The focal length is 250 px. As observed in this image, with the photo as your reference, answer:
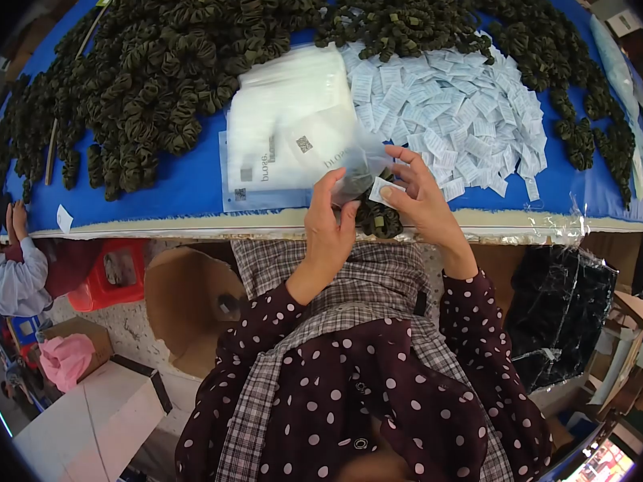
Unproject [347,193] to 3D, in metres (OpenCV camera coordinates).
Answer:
(0.035, -0.065, 0.334)

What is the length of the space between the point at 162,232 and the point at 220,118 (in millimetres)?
239

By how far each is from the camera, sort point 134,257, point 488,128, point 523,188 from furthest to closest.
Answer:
point 134,257, point 523,188, point 488,128

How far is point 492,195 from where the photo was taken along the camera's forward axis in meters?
0.373

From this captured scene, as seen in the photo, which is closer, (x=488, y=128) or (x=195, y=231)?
(x=488, y=128)

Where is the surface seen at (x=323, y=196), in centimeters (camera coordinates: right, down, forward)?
(0.3, -5.5, 30.2)

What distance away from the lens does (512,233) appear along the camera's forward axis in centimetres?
37.6

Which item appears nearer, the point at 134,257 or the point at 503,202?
the point at 503,202

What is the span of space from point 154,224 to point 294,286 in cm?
30.7

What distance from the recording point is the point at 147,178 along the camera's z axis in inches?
13.85

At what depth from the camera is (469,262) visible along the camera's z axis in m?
0.301

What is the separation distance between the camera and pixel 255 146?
1.233ft

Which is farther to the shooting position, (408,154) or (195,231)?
(195,231)

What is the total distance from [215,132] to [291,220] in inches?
8.32

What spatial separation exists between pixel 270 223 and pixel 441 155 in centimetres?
29.8

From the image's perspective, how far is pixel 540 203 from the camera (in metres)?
0.357

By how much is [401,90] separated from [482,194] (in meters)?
0.234

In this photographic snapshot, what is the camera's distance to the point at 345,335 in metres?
0.264

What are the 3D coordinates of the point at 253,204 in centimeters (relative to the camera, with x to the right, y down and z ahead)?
(-11.2, -5.9, 39.3)

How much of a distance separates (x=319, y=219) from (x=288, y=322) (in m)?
0.161

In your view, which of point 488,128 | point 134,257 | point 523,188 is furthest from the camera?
point 134,257

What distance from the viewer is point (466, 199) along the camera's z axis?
1.234 feet

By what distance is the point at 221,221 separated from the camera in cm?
39.9
